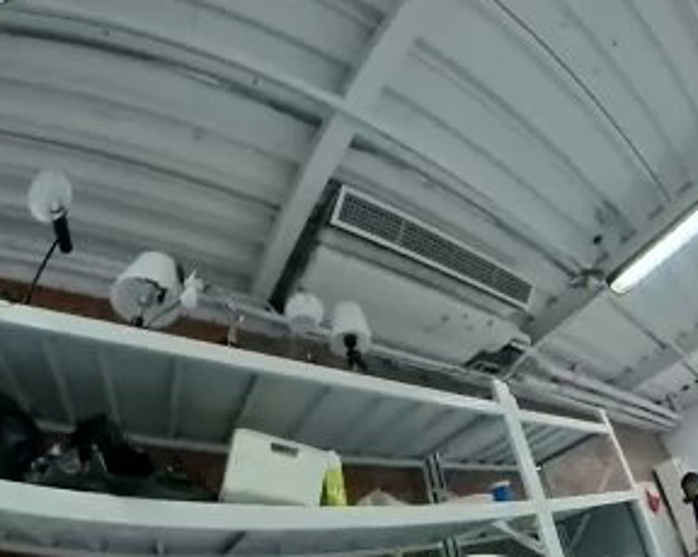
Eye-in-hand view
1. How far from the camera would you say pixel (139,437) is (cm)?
Around 118.9 centimeters
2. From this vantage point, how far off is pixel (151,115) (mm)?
Around 1480 millimeters
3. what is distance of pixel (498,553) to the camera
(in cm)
Around 141.7 centimeters
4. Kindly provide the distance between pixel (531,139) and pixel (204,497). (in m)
Around 1.888 meters
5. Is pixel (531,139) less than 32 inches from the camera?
No
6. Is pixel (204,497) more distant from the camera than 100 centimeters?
No
